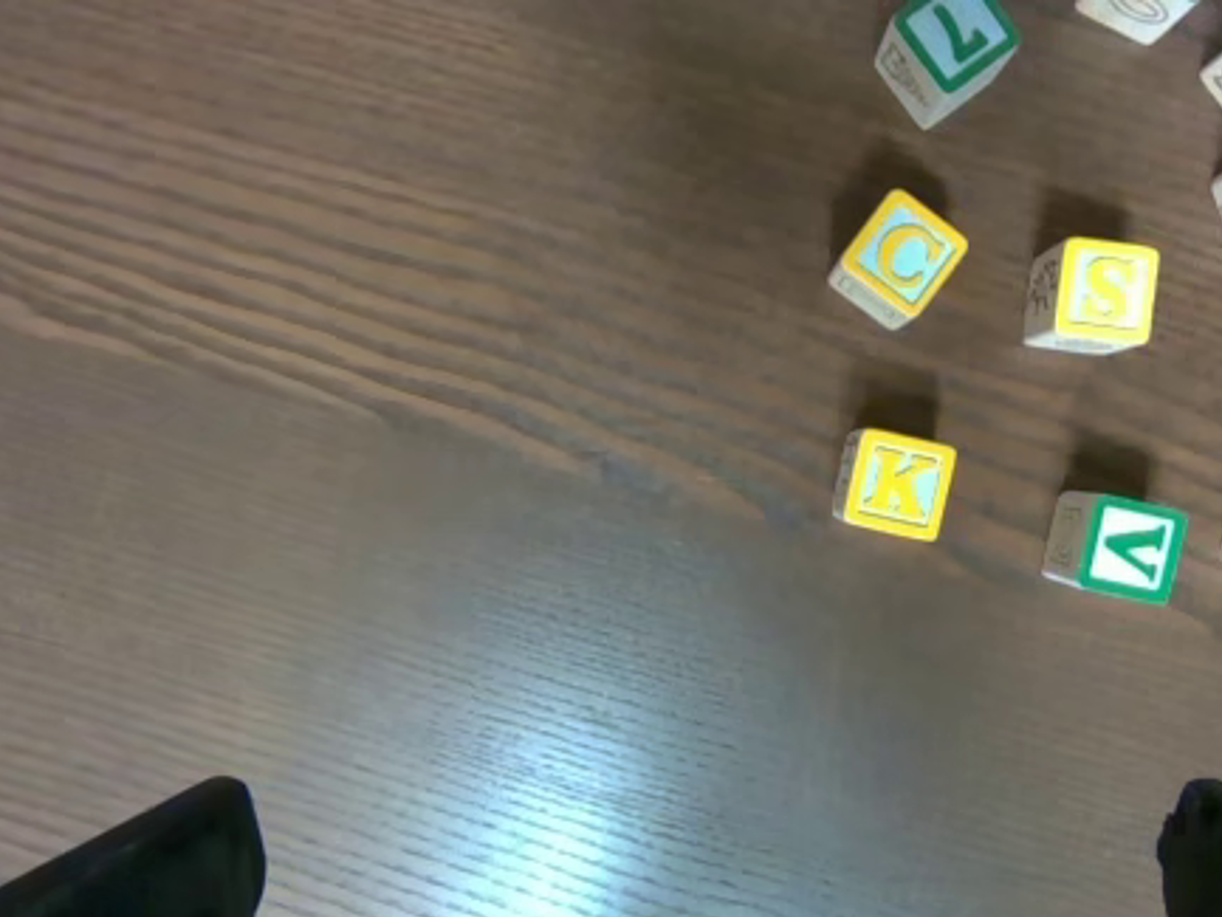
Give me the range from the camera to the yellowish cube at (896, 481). It's 28.6 cm away.
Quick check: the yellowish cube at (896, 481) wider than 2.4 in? No.
